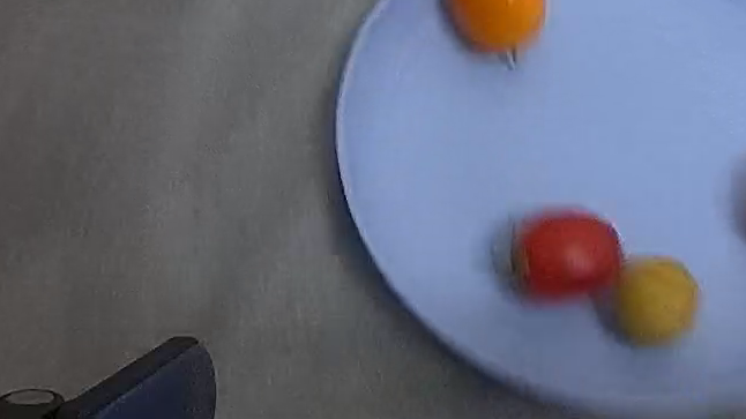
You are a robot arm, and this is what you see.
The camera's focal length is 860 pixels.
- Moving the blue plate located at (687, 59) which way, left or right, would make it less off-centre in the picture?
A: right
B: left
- B
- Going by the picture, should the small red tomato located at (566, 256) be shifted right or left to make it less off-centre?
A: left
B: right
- A
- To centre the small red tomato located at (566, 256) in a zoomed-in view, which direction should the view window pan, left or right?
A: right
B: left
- A
